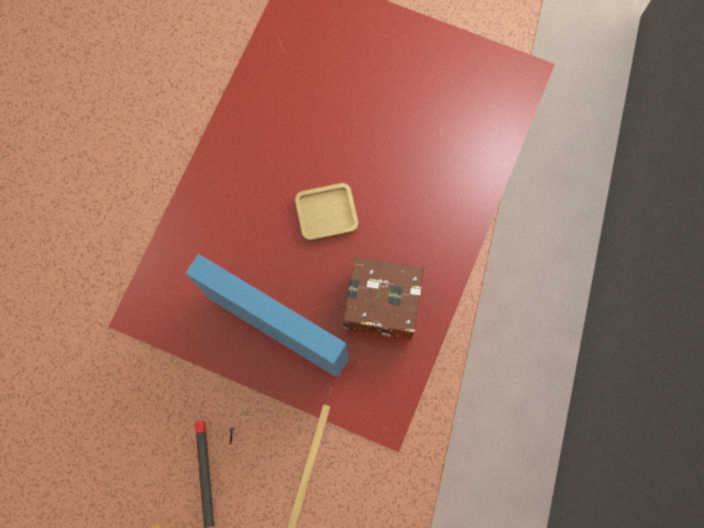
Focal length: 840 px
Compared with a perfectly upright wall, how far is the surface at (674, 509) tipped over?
0 deg
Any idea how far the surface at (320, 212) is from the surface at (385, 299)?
16.5 centimeters
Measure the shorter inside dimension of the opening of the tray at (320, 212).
5.6 centimeters
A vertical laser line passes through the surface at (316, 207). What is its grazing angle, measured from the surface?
90 deg
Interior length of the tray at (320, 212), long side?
6.4 centimeters
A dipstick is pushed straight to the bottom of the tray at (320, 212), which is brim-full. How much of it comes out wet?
1.0 centimeters
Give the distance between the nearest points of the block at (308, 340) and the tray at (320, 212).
10.6 centimeters
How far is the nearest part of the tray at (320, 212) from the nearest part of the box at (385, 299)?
4.6 centimeters
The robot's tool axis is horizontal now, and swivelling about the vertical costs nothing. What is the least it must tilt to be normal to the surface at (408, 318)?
90 deg
